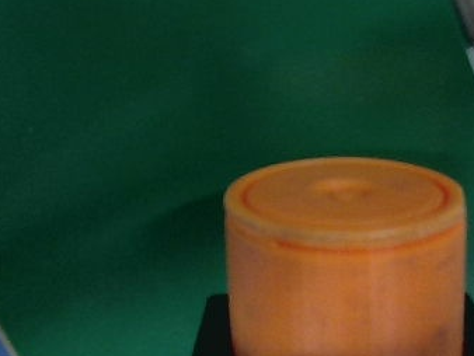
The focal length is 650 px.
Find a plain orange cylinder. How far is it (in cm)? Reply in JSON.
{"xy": [345, 247], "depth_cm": 11.5}
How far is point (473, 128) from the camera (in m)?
0.162
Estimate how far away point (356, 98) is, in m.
0.162
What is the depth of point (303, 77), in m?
0.161
